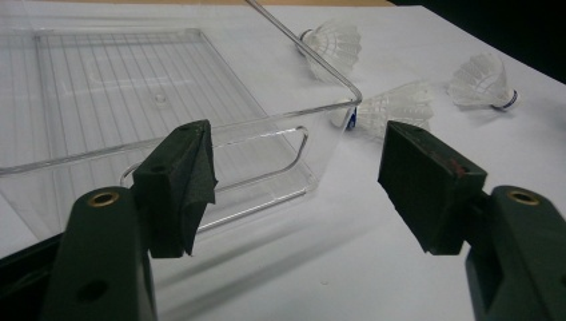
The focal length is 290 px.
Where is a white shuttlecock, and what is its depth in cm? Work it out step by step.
Position in the image: (478, 88)
Edges: (481, 105), (487, 53)
Span in pixels = √((487 - 481)² + (105 - 53)²) = 52 px
Physical span ≈ 5.9 cm
Depth = focal length × physical span / span in pixels = 290 × 5.9 / 52 = 32.9 cm
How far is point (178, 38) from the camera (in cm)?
31.2
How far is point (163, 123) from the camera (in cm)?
21.3
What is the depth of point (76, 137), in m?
0.187
